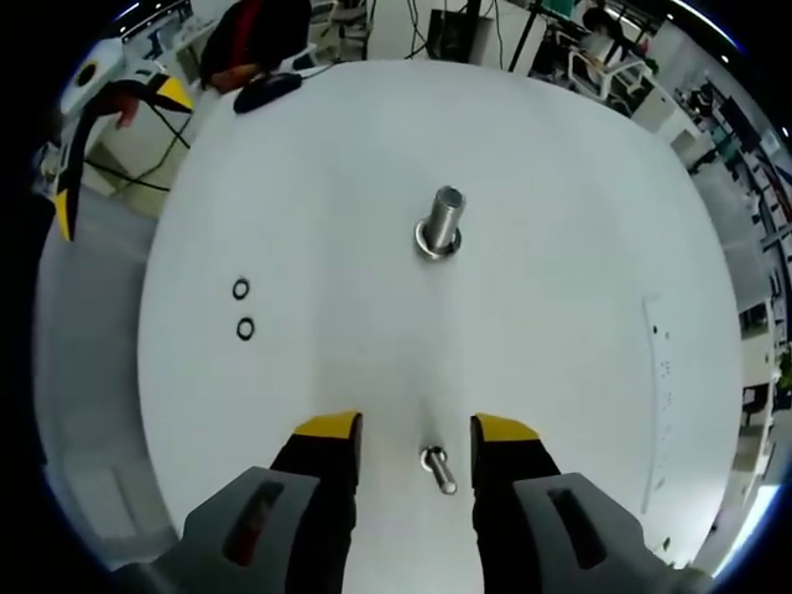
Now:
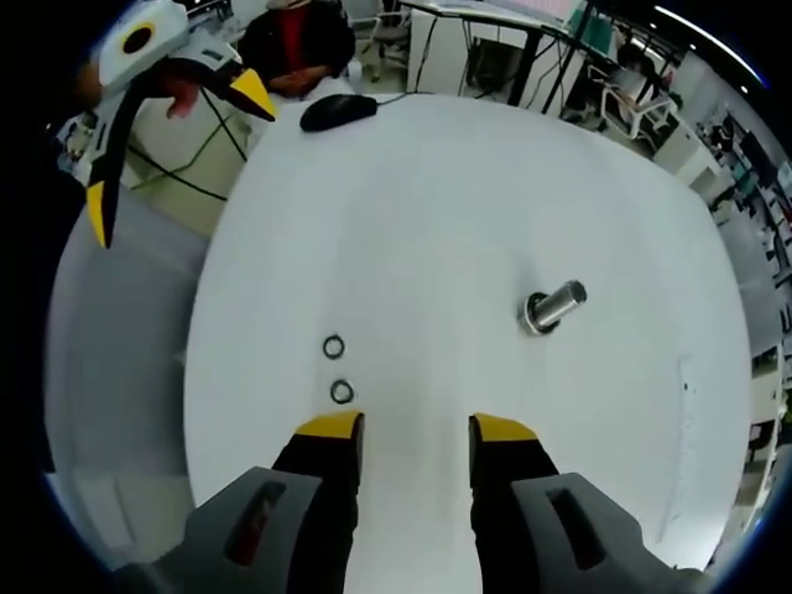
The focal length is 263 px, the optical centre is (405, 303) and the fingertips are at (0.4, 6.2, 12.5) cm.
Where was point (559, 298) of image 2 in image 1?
[437, 208]
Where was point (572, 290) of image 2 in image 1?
[443, 194]
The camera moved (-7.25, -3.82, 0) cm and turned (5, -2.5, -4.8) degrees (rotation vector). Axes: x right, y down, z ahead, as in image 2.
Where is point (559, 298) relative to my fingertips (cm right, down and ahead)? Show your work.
In image 1: (437, 208)
Lens distortion: too large to triangulate
Estimated depth ~ 15.6 cm
Right of the camera ~ 10.4 cm
Down from the camera ~ -0.3 cm
Offset = (right, down, depth) - fingertips = (10.4, -0.3, 15.6) - (0.4, 6.2, 12.5) = (10.0, -6.5, 3.1) cm
Between the fingers? no
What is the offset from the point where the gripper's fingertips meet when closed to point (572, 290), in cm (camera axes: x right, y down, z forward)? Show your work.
In image 1: (443, 194)
Lens distortion: too large to triangulate
Estimated depth ~ 14.6 cm
Right of the camera ~ 10.8 cm
Down from the camera ~ -0.8 cm
Offset = (right, down, depth) - fingertips = (10.8, -0.8, 14.6) - (0.4, 6.2, 12.5) = (10.4, -7.0, 2.1) cm
Between the fingers? no
